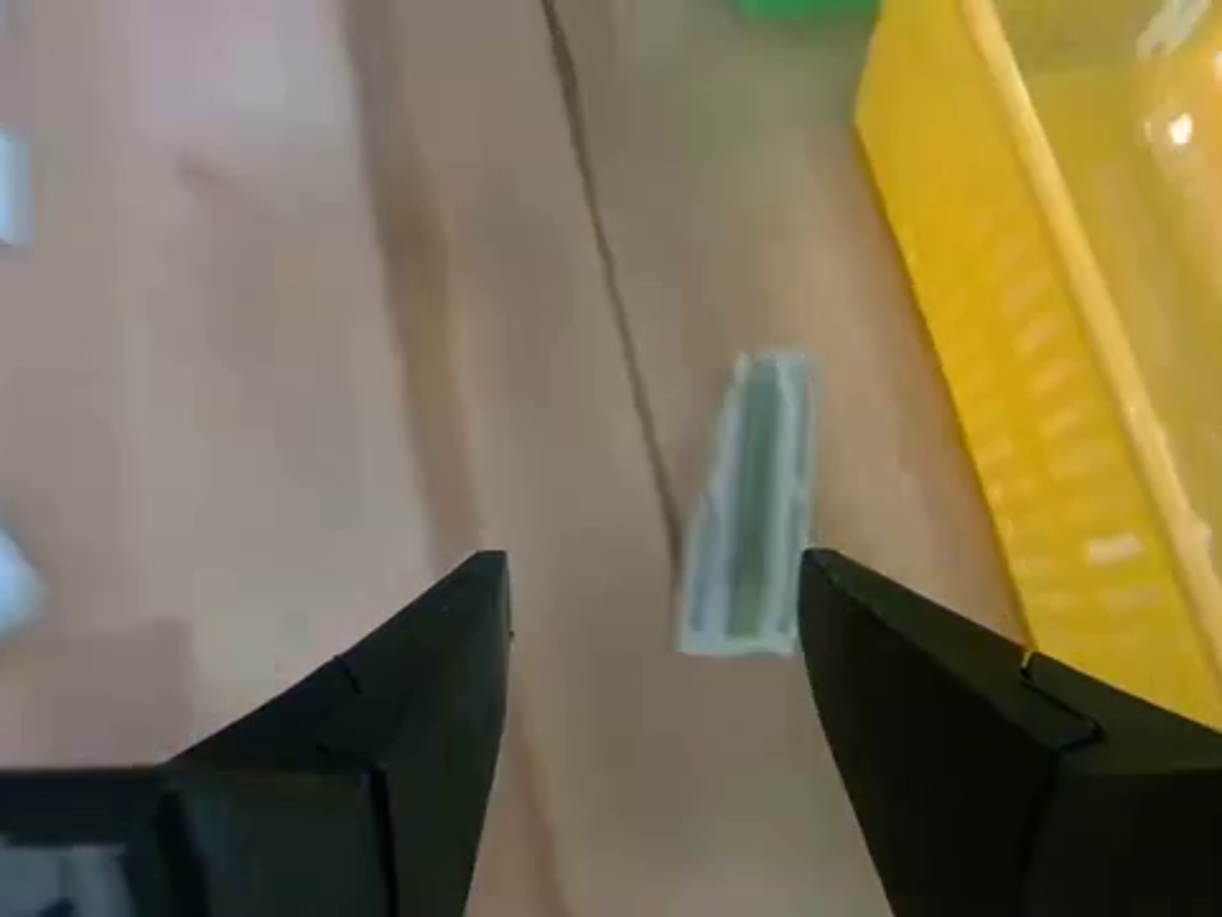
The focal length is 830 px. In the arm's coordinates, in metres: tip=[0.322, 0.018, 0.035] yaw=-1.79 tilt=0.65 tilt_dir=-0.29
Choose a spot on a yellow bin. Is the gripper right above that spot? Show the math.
Yellow bin: at (1111, 332)
Going straight down, the gripper lands at: (641, 625)
Error right in the image ≈ 0.061 m
Error up in the image ≈ 0.035 m
Image right, in the arm's axes = (cos(yaw), sin(yaw)) = (cos(-1.79), sin(-1.79)) = (-0.217, -0.976)
Image up, in the arm's axes = (-sin(yaw), cos(yaw)) = (0.976, -0.217)
Move = error right × image right + error up × image up = 0.061 × (-0.217, -0.976) + 0.035 × (0.976, -0.217) = (0.021, -0.067) m
Goal = tip + move = (0.322, 0.018) + (0.021, -0.067) = (0.343, -0.049) m
Distance to move = √(0.021² + (-0.067)²) = 0.070 m
Lined up (within 0.02 m)? 0.070 ≥ 0.02, so no
